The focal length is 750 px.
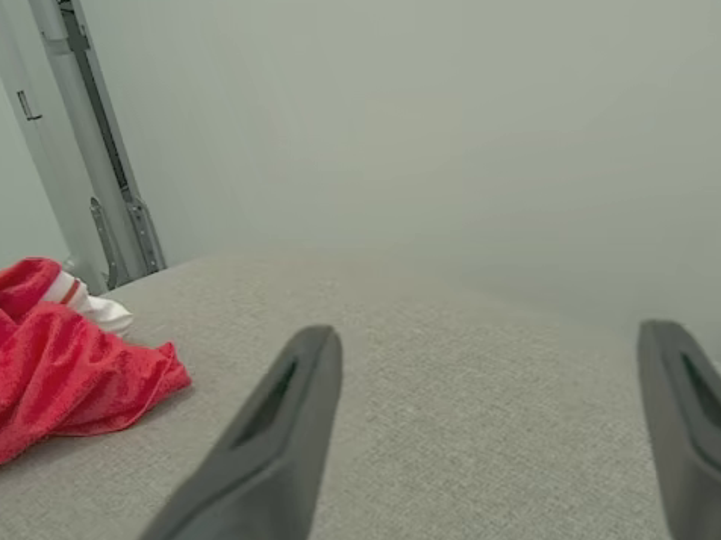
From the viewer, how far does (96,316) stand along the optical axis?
46.7 cm

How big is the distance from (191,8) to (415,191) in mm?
408

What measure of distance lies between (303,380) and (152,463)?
1.016 feet

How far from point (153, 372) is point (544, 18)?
18.67 inches

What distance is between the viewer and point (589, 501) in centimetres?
30.2

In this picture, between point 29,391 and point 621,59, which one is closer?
point 29,391

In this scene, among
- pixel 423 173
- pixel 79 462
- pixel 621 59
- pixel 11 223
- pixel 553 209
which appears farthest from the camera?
pixel 11 223

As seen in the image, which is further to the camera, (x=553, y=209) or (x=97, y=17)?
(x=97, y=17)

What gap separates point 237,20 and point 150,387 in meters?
0.67

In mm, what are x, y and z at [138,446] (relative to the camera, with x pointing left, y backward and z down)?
(112, -400, 92)

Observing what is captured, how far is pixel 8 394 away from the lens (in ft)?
1.29

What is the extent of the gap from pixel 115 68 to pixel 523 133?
0.73 meters

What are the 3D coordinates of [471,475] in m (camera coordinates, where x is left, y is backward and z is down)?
(-0.050, -0.329, 0.092)

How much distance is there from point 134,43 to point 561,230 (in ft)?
2.38

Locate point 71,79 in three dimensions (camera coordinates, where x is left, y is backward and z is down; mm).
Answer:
(446, -1242, -299)

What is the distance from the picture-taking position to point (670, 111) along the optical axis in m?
0.62

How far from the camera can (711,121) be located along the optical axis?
0.60 metres

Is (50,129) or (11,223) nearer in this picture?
(11,223)

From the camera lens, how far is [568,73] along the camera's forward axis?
0.68m

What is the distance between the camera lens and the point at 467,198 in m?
0.83

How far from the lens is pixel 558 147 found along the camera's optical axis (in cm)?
71.9

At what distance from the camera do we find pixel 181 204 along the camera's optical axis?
125.5cm

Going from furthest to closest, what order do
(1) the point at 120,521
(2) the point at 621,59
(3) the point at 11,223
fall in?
(3) the point at 11,223, (2) the point at 621,59, (1) the point at 120,521
